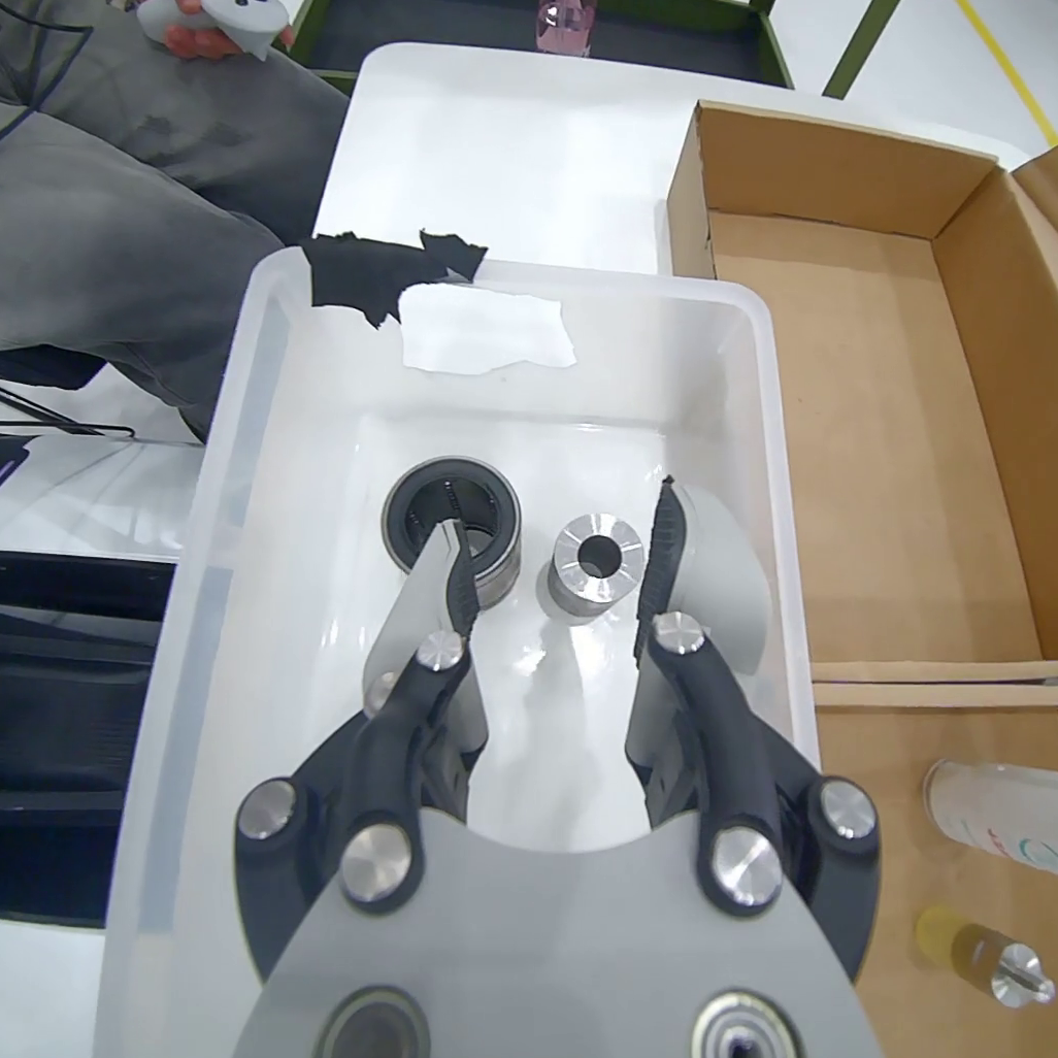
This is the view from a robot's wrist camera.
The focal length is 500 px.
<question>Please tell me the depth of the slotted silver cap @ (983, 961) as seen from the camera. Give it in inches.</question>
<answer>7.1</answer>
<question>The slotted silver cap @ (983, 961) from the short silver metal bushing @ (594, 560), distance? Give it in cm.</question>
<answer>23.3</answer>
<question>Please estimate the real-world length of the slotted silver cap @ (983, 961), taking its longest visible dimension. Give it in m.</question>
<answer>0.059</answer>
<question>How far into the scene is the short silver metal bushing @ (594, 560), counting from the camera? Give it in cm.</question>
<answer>21.7</answer>
